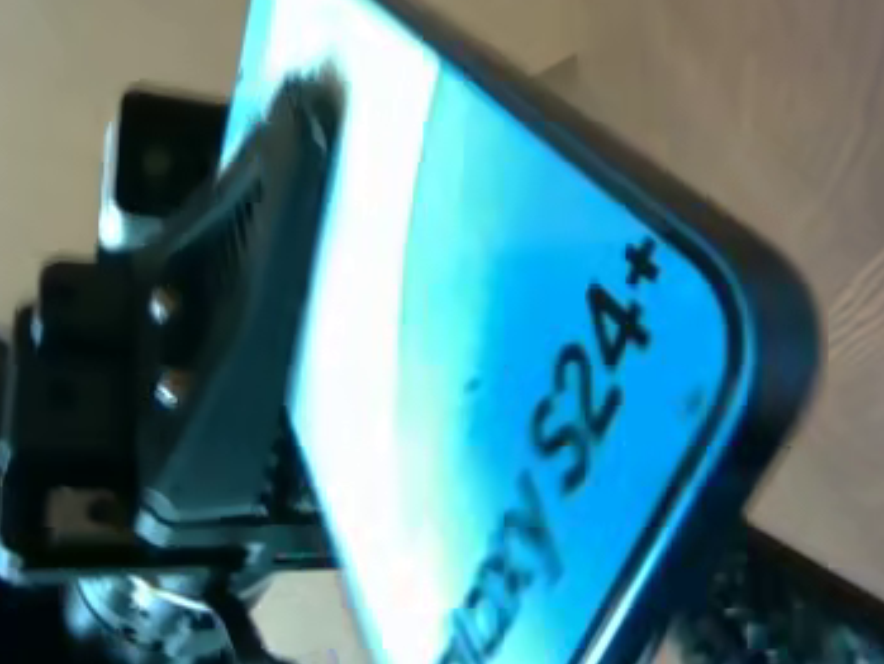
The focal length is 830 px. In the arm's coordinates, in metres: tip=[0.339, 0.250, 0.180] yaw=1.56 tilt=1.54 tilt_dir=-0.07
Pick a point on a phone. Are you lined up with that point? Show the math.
Phone: pixel (553, 371)
Spot straight below the gripper: (439, 503)
Offset right in the picture ~ -0.015 m (measured in the arm's xy plane; from this camera angle, the point appears right of the landing spot)
Offset up in the picture ~ 0.010 m
Picture right, in the arm's axes = (cos(yaw), sin(yaw)) = (cos(1.56), sin(1.56)) = (0.011, 1.000)
Picture up, in the arm's axes = (-sin(yaw), cos(yaw)) = (-1.000, 0.011)
Move = offset right * picture right + offset up * picture up = -0.015 * (0.011, 1.000) + 0.010 * (-1.000, 0.011) = (-0.010, -0.015) m
New position = tip + move = (0.339, 0.250) + (-0.010, -0.015) = (0.329, 0.235) m
Length of the move = sqrt((-0.010)**2 + (-0.015)**2) = 0.018 m
Lined up (within 0.02 m)? 0.018 < 0.02, so yes
